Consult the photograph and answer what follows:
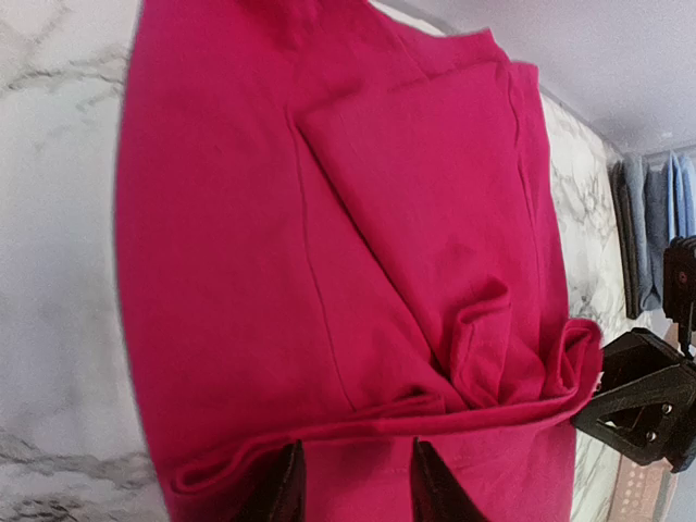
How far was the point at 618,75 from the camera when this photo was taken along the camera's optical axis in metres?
0.28

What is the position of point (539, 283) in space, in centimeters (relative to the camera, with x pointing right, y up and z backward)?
(11.0, -0.9, -19.9)

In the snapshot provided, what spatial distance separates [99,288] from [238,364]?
48 mm

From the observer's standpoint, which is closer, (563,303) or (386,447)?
(386,447)

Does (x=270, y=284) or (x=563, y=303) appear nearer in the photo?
(x=270, y=284)

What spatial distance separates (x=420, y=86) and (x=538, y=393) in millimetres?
163

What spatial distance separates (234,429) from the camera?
0.10m

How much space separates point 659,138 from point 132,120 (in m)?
0.71

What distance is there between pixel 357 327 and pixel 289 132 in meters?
0.07

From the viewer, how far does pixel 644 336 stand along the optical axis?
0.654ft

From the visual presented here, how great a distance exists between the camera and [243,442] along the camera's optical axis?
0.10 metres

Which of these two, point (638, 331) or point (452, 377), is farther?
point (638, 331)

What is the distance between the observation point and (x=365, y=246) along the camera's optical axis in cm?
13.5

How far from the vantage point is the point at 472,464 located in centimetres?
15.1

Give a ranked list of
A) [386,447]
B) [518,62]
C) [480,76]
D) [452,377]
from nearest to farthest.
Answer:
1. [386,447]
2. [452,377]
3. [480,76]
4. [518,62]

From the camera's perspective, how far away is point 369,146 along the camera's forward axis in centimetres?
13.2

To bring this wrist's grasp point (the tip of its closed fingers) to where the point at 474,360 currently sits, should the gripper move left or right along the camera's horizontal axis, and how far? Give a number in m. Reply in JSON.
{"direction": "right", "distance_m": 0.051}

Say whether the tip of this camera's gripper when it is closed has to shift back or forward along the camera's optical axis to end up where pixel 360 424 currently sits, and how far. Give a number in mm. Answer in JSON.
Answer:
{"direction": "forward", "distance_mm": 27}

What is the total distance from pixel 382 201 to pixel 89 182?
0.10 metres

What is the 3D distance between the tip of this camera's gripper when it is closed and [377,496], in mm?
46

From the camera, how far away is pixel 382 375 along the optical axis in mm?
132

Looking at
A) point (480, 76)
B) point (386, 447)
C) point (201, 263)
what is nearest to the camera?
point (201, 263)

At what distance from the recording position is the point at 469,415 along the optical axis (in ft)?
0.46

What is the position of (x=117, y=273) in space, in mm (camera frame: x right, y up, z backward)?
(-68, -1, -91)

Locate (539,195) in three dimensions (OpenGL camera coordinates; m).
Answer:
(0.119, 0.047, -0.213)

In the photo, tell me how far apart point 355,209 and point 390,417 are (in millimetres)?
77

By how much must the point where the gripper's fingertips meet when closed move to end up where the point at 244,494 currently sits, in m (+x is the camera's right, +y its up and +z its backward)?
(-0.037, -0.020, -0.007)
